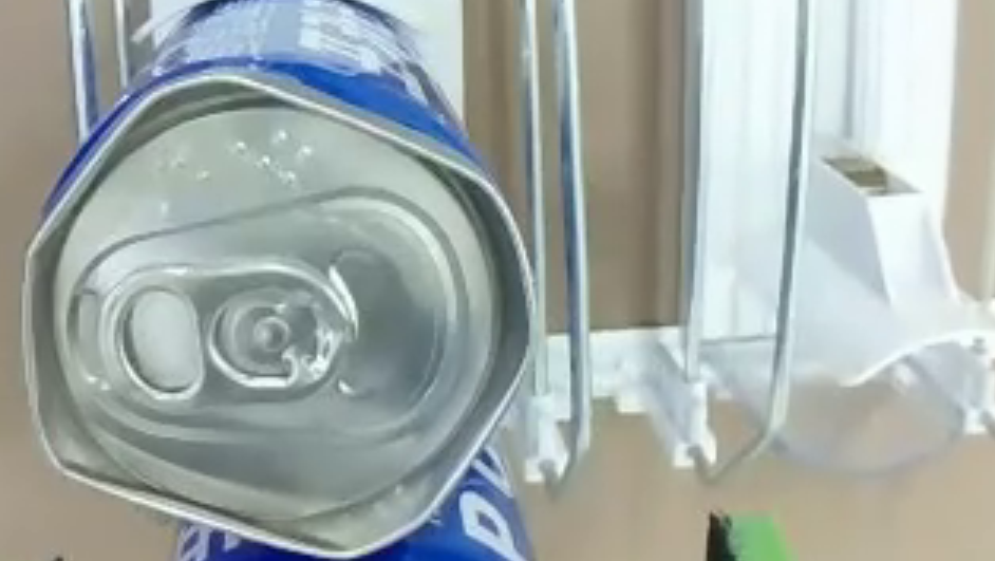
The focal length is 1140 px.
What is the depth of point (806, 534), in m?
0.288
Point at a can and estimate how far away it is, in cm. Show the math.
Location: (283, 280)
Endpoints: (62, 180), (526, 359)
Size in pixels = √((526 − 62)² + (359 − 180)²) = 497 px
True size ≈ 4.9 cm
Distance from the camera = focal length × true size / size in pixels = 1140 × 4.9 / 497 = 11.2 cm
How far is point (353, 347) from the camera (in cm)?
11.3
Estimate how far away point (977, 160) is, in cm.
25.6
